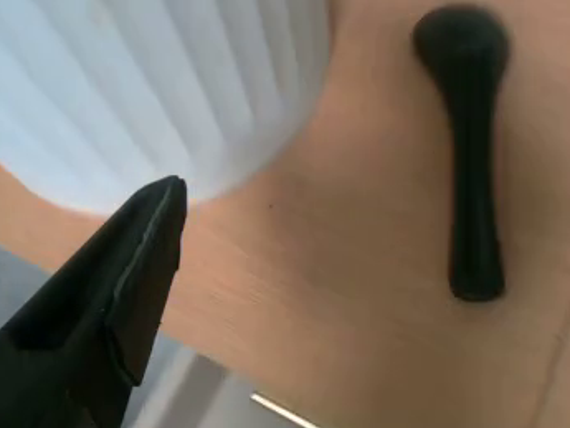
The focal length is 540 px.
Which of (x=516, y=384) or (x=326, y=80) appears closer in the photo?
(x=516, y=384)

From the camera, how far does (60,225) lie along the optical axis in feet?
0.785

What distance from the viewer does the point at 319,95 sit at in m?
0.254

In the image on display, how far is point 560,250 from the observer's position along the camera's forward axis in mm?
211

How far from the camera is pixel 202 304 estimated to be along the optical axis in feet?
0.721

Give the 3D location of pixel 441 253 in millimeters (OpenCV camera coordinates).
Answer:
(65, 17, 218)

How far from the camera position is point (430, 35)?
25.2 centimetres

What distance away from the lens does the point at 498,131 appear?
9.44 inches

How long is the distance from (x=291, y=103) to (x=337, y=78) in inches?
1.59

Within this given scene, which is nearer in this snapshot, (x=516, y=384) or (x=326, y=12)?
(x=516, y=384)

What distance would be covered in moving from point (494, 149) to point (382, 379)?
11.4 cm

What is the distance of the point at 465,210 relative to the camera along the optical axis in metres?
0.211

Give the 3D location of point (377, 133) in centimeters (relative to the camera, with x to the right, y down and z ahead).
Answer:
(4.3, -3.7, 24.6)

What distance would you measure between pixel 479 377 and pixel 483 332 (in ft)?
0.056

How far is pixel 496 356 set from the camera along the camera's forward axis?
19.7 centimetres

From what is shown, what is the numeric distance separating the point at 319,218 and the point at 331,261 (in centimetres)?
2.0

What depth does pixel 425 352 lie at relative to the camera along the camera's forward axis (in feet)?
0.664

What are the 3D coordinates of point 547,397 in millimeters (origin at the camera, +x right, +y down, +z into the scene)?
(96, 68, 188)

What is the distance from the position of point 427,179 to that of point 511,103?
0.199ft

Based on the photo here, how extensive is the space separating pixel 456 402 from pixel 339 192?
97 mm
